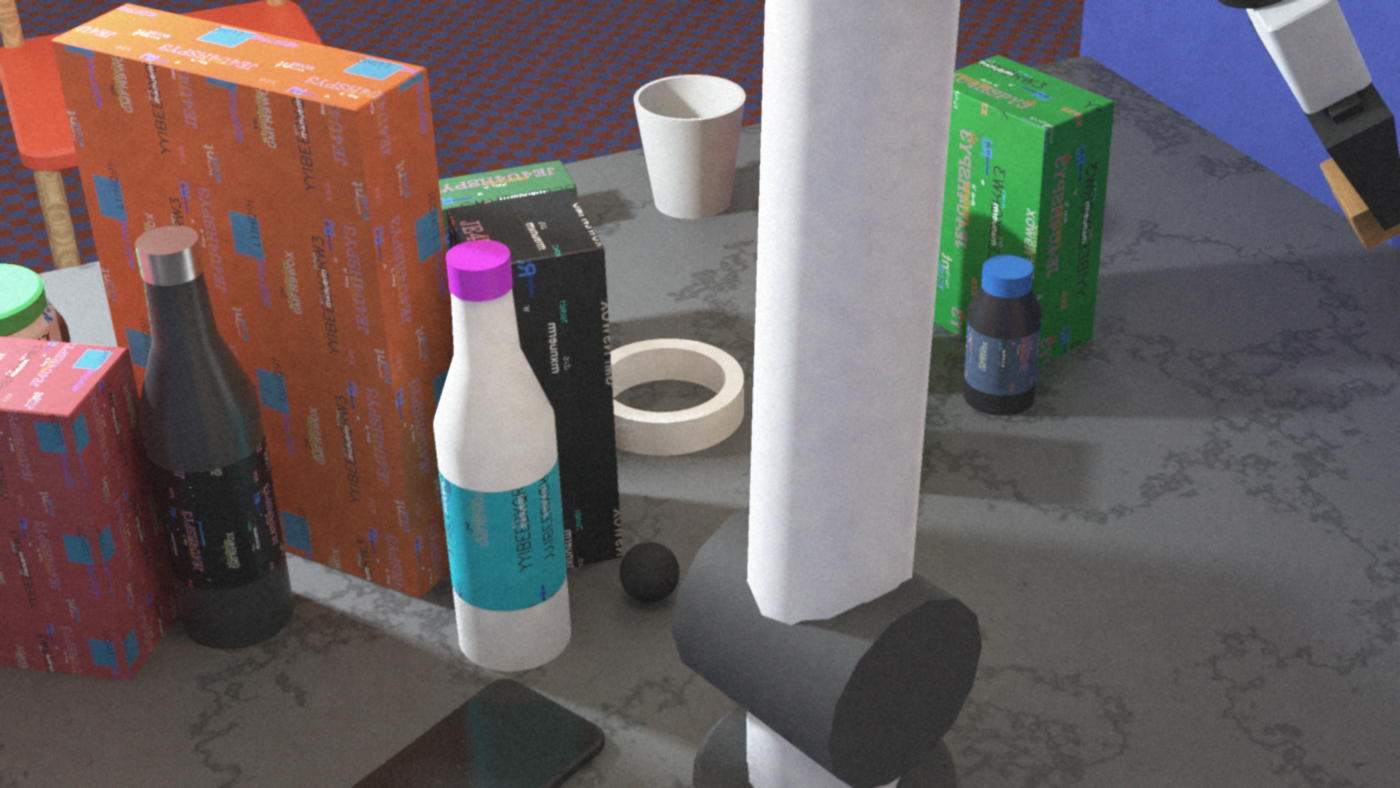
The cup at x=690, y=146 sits 141 centimeters from the camera.
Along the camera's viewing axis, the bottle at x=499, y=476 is 96 centimeters out.
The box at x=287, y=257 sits 100 centimeters from the camera.
